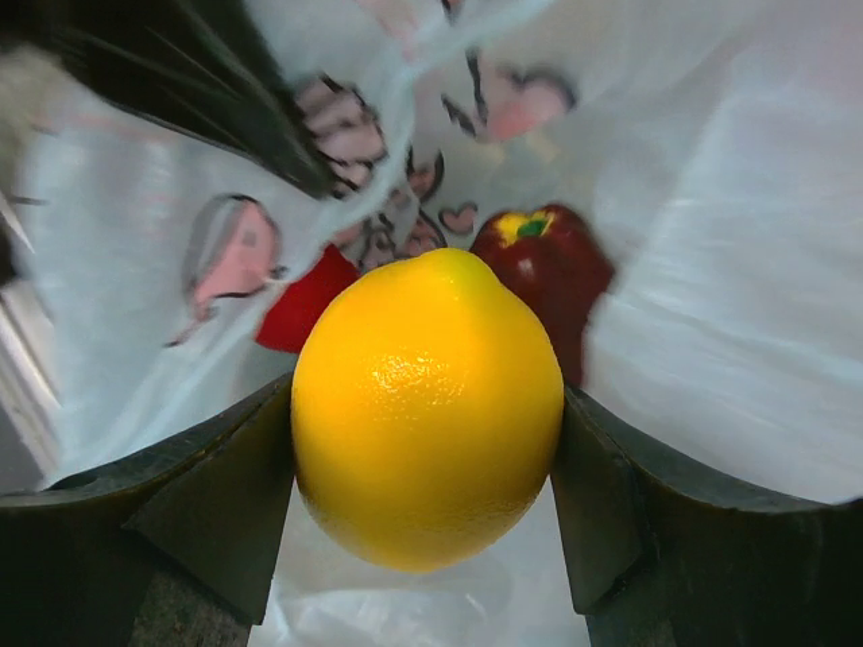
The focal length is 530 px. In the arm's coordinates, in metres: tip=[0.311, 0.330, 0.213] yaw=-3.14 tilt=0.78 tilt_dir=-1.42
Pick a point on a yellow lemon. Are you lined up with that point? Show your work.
Yellow lemon: pixel (425, 405)
Where the gripper would land if lowered vertically: (423, 386)
Gap right in the picture ≈ 0.008 m
Gap up in the picture ≈ 0.006 m (measured in the arm's xy plane; from this camera angle, the point appears below the landing spot)
Picture right, in the arm's axes = (cos(yaw), sin(yaw)) = (cos(-3.14), sin(-3.14)) = (-1.000, -0.002)
Picture up, in the arm's axes = (-sin(yaw), cos(yaw)) = (0.002, -1.000)
Move = gap right * picture right + gap up * picture up = 0.008 * (-1.000, -0.002) + 0.006 * (0.002, -1.000) = (-0.008, -0.006) m
Goal = tip + move = (0.311, 0.330) + (-0.008, -0.006) = (0.303, 0.324) m
Length of the move = sqrt((-0.008)^2 + (-0.006)^2) = 0.010 m
Lined up (within 0.02 m)? 0.010 < 0.02, so yes
